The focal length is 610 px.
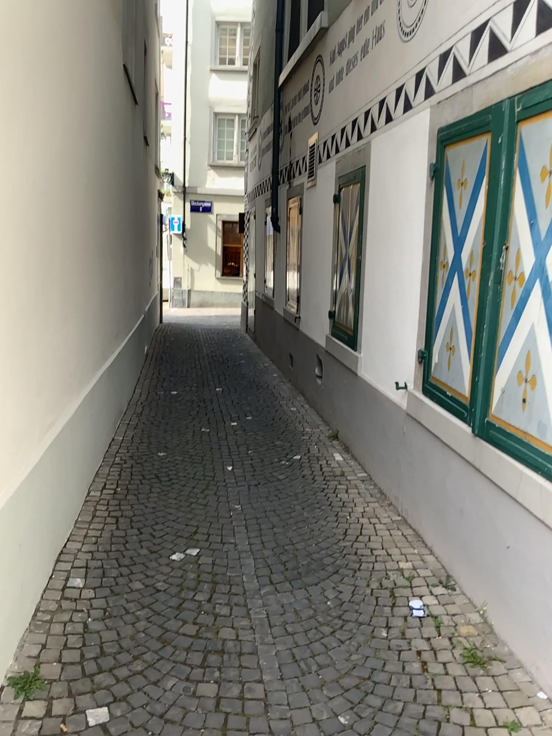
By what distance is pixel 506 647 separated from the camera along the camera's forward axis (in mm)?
2625

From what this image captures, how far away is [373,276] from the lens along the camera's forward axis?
4656 millimetres

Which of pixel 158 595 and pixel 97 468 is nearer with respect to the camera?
pixel 158 595

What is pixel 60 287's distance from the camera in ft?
10.9

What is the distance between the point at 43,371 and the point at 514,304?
2.18 meters

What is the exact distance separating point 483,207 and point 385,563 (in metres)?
1.97

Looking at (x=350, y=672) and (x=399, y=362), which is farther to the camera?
(x=399, y=362)

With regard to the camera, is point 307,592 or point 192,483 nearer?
point 307,592

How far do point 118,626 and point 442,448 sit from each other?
6.13ft

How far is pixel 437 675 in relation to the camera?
2506 mm

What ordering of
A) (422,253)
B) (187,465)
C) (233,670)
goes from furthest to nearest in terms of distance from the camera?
(187,465) → (422,253) → (233,670)

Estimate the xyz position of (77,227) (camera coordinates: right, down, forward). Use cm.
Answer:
(-120, -81, 371)

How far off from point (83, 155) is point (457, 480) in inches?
116

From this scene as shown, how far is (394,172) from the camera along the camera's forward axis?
4129 mm

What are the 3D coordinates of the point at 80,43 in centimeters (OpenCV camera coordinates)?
(-117, -190, 367)

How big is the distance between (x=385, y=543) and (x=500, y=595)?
1044 mm

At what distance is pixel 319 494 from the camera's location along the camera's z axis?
4.47 m

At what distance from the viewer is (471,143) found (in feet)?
9.77

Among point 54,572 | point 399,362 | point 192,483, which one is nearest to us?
point 54,572

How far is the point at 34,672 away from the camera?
2.40m

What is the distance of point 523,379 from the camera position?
8.46 feet

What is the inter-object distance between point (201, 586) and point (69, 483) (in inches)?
40.4

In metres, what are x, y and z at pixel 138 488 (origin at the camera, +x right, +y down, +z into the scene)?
(-0.99, 0.94, 4.44)
